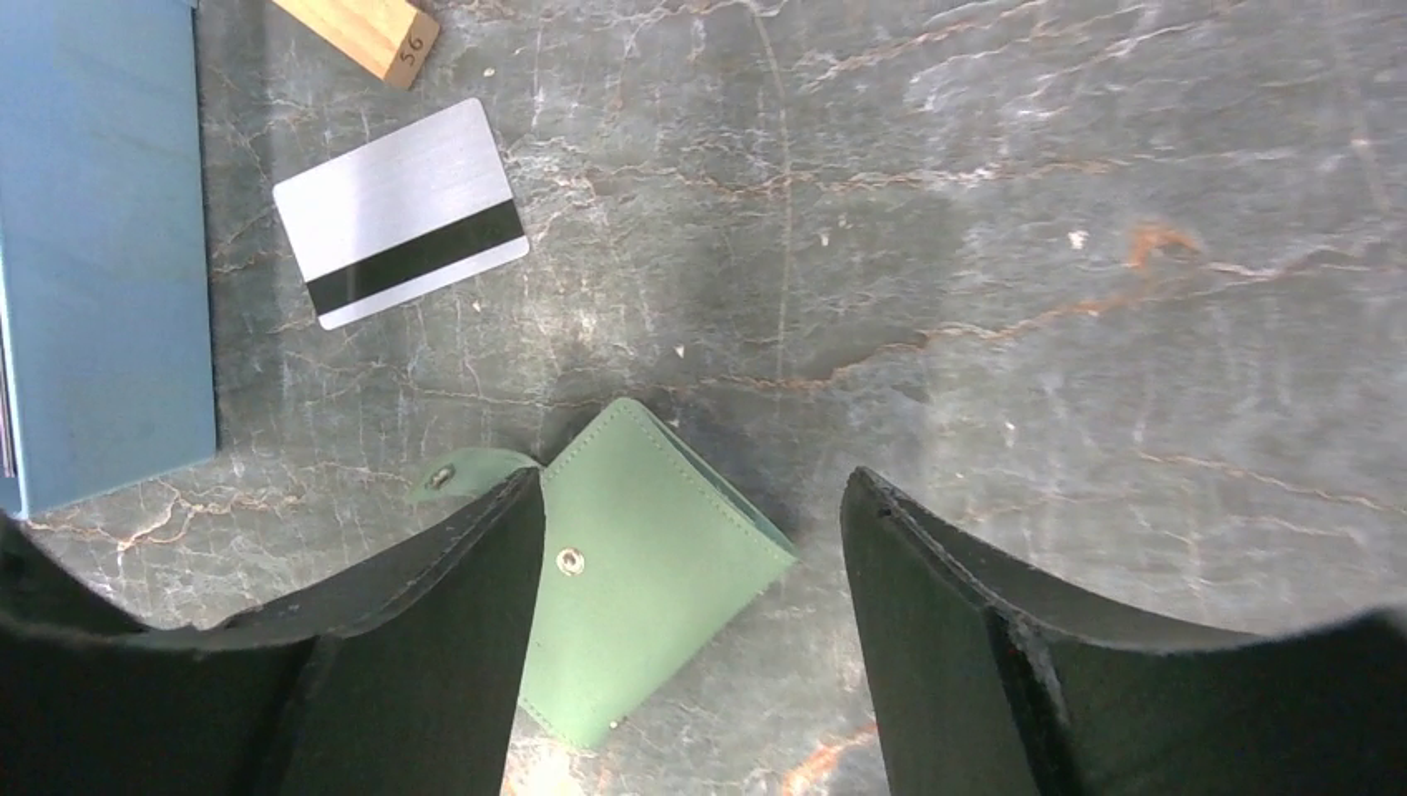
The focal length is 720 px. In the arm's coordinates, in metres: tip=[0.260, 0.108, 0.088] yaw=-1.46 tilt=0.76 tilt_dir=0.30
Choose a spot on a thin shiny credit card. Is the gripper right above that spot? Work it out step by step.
Thin shiny credit card: pixel (397, 214)
Where the gripper would land: (743, 415)
Gap right in the image ≈ -0.119 m
Gap up in the image ≈ 0.067 m
Image right, in the arm's axes = (cos(yaw), sin(yaw)) = (cos(-1.46), sin(-1.46)) = (0.111, -0.994)
Image up, in the arm's axes = (-sin(yaw), cos(yaw)) = (0.994, 0.111)
Move = gap right × image right + gap up × image up = -0.119 × (0.111, -0.994) + 0.067 × (0.994, 0.111) = (0.053, 0.126) m
Target = tip + move = (0.260, 0.108) + (0.053, 0.126) = (0.313, 0.234) m
Length of the move = √(0.053² + 0.126²) = 0.137 m
Lined up (within 0.02 m)? 0.137 ≥ 0.02, so no
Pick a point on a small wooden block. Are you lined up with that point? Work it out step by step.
Small wooden block: pixel (384, 32)
Where the gripper would land: (743, 415)
Gap right in the image ≈ -0.111 m
Gap up in the image ≈ 0.120 m
Image right, in the arm's axes = (cos(yaw), sin(yaw)) = (cos(-1.46), sin(-1.46)) = (0.111, -0.994)
Image up, in the arm's axes = (-sin(yaw), cos(yaw)) = (0.994, 0.111)
Move = gap right × image right + gap up × image up = -0.111 × (0.111, -0.994) + 0.120 × (0.994, 0.111) = (0.107, 0.124) m
Target = tip + move = (0.260, 0.108) + (0.107, 0.124) = (0.367, 0.232) m
Length of the move = √(0.107² + 0.124²) = 0.164 m
Lined up (within 0.02 m)? 0.164 ≥ 0.02, so no
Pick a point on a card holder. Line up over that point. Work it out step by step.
Card holder: pixel (666, 551)
Where the gripper would land: (743, 415)
Gap right in the image ≈ -0.023 m
Gap up in the image ≈ -0.041 m
Image right, in the arm's axes = (cos(yaw), sin(yaw)) = (cos(-1.46), sin(-1.46)) = (0.111, -0.994)
Image up, in the arm's axes = (-sin(yaw), cos(yaw)) = (0.994, 0.111)
Move = gap right × image right + gap up × image up = -0.023 × (0.111, -0.994) + (-0.041) × (0.994, 0.111) = (-0.043, 0.018) m
Target = tip + move = (0.260, 0.108) + (-0.043, 0.018) = (0.217, 0.126) m
Length of the move = √((-0.043)² + 0.018²) = 0.047 m
Lined up to begin with (within 0.02 m)? 0.047 ≥ 0.02, so no
